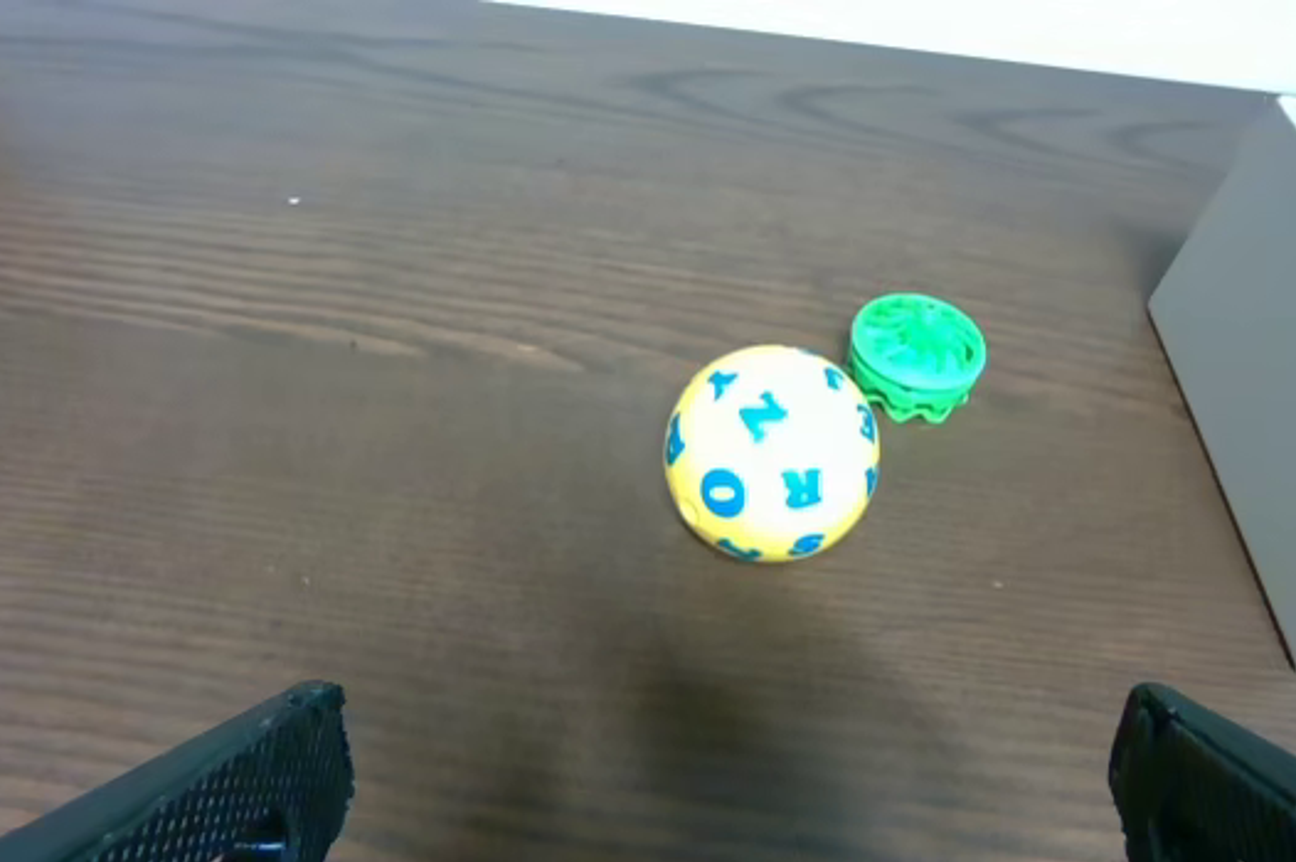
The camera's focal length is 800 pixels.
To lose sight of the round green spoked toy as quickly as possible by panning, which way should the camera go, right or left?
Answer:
left
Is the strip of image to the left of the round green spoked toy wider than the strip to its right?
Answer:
yes
